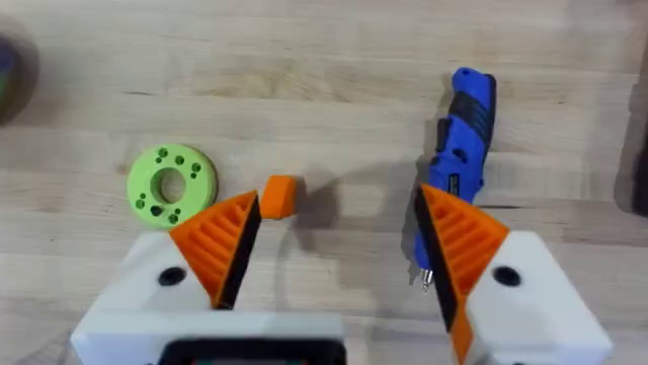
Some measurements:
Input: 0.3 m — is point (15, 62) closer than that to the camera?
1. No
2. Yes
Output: 1.
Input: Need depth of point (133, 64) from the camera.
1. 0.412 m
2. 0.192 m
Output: 1.
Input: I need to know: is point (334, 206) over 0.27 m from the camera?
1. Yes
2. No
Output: 1.
